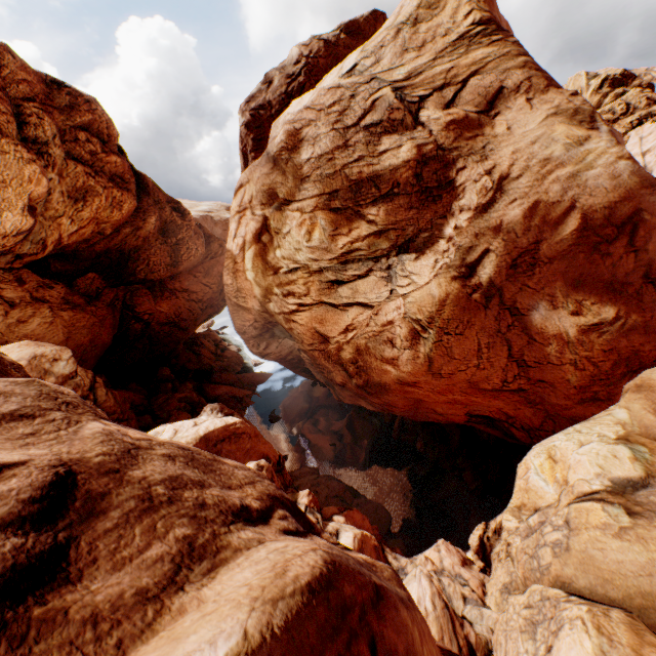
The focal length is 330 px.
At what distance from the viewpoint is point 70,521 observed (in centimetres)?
317

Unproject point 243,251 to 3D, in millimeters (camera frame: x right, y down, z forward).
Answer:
(-5539, -5002, 21484)

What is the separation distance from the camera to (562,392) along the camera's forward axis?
14.8 metres

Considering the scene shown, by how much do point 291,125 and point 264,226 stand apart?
6138mm

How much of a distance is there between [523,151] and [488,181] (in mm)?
2041

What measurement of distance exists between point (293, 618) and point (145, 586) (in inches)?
53.1

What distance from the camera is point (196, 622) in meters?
2.48

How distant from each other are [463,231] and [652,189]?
6.99 meters

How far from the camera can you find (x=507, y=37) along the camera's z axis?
18.7 metres

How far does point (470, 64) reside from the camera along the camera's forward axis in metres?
18.4

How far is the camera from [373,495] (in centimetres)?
2906

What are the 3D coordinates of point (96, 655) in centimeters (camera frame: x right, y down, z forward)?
(-158, 223, 224)

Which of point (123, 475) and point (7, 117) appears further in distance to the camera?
point (7, 117)

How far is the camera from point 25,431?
433 cm

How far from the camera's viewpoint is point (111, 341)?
109ft

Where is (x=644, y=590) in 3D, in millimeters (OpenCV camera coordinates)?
(6447, 5360, 6688)

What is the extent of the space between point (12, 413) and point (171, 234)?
3151 cm

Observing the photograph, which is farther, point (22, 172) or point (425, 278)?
point (22, 172)

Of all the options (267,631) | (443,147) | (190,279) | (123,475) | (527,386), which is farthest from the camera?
(190,279)

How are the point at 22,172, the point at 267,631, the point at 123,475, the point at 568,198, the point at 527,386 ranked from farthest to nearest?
the point at 22,172 > the point at 527,386 > the point at 568,198 > the point at 123,475 > the point at 267,631

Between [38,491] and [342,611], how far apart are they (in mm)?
3167

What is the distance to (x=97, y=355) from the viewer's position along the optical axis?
105 ft

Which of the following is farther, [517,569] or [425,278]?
[425,278]
